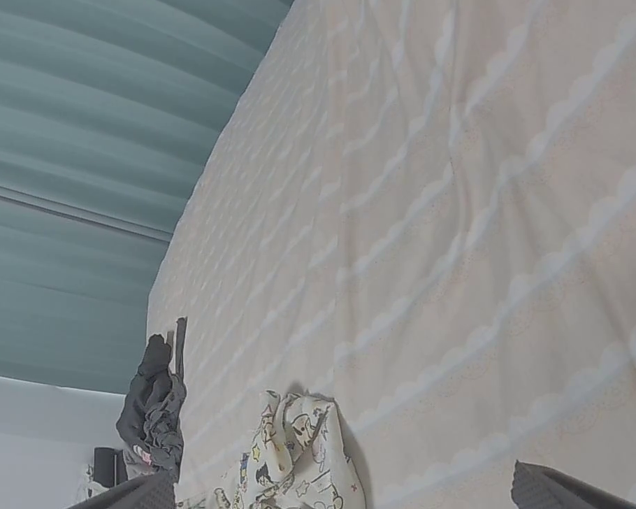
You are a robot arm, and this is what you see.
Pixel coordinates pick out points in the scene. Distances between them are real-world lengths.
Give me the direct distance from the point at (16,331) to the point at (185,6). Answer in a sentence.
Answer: I'd say 2.16 metres.
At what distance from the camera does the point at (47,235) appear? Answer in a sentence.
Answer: I'd say 1.63 metres.
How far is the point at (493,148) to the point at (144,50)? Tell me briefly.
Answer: About 1.49 metres apart.
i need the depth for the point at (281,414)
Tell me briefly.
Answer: About 0.40 metres from the camera.
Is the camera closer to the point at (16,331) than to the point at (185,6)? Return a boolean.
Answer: False
